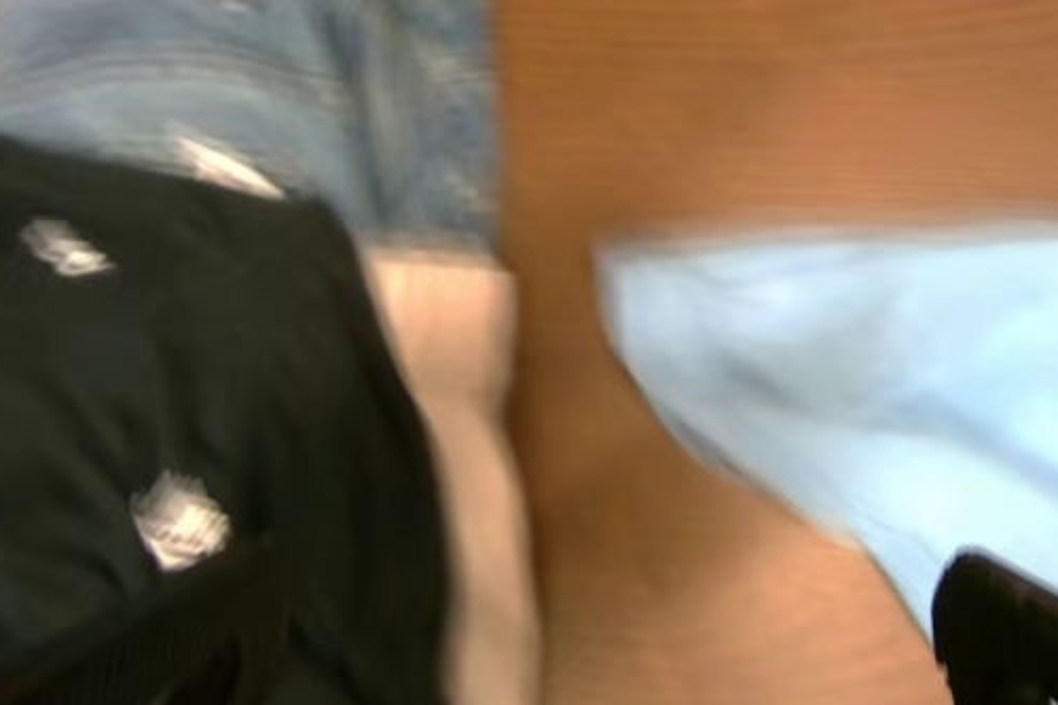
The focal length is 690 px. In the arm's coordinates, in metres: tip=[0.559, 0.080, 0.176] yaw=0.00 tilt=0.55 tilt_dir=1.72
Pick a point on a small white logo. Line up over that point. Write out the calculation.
Small white logo: at (60, 248)
Where the gripper would land: (655, 457)
Error right in the picture ≈ -0.216 m
Error up in the picture ≈ 0.076 m
Picture right, in the arm's axes = (cos(yaw), sin(yaw)) = (cos(0.00), sin(0.00)) = (1.000, 0.000)
Picture up, in the arm's axes = (-sin(yaw), cos(yaw)) = (0.000, 1.000)
Move = error right × picture right + error up × picture up = -0.216 × (1.000, 0.000) + 0.076 × (0.000, 1.000) = (-0.216, 0.076) m
Target = tip + move = (0.559, 0.080) + (-0.216, 0.076) = (0.343, 0.156) m
Length of the move = √((-0.216)² + 0.076²) = 0.229 m
Lined up before moving (within 0.02 m)? 0.229 ≥ 0.02, so no
